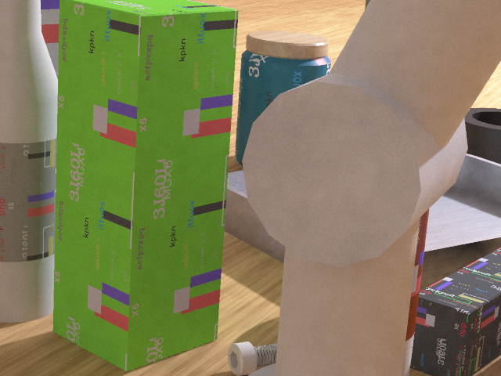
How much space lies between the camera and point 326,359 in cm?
49.5

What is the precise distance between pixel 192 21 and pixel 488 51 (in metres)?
0.198

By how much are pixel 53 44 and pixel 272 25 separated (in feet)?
4.438

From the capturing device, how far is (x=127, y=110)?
0.587 metres

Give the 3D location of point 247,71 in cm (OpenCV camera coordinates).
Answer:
(-0.3, -11.0, 103.8)

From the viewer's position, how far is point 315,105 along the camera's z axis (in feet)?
1.492

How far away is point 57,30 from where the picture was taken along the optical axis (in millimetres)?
735

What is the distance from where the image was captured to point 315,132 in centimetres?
45.7

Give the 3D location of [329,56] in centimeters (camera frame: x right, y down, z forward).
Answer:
(12.7, -21.0, 175.4)

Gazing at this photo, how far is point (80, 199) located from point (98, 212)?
0.017 meters

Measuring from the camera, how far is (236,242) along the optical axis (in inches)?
33.66

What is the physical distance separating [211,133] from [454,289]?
0.175m

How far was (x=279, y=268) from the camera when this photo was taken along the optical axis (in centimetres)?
80.6

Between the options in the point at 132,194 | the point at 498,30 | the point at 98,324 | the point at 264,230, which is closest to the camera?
the point at 498,30

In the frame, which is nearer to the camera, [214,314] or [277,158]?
[277,158]

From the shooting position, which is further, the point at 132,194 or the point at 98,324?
the point at 98,324

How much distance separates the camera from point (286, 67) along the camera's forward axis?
3.334 feet

